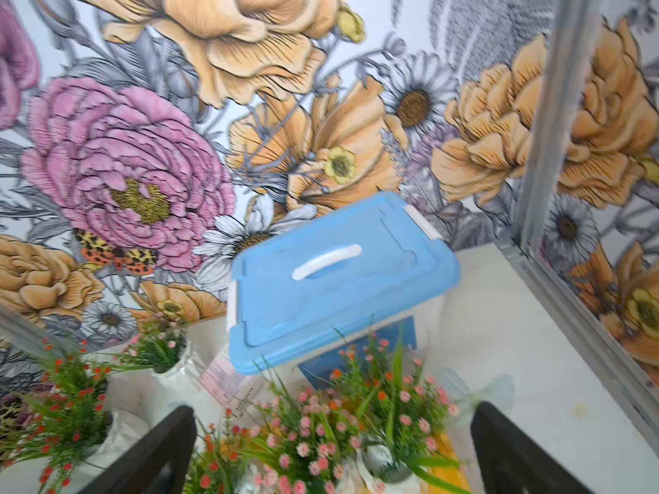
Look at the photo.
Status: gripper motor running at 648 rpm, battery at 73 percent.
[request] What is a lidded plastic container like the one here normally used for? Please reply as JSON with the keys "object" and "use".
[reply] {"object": "lidded plastic container", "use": "storing and carrying items"}
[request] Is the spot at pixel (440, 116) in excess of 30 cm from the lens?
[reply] Yes.
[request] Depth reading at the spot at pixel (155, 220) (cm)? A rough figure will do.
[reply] 56 cm.
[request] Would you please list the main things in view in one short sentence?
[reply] In view are a plastic container with a blue lid, several small flowering plants in pale pots, a floral-patterned backdrop, metal frame bars and two dark gripper fingers.
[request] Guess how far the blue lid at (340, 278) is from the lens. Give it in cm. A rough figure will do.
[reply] 39 cm.
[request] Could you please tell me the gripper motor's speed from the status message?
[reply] 648 rpm
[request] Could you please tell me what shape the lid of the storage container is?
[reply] The lid is roughly rectangular with rounded corners.
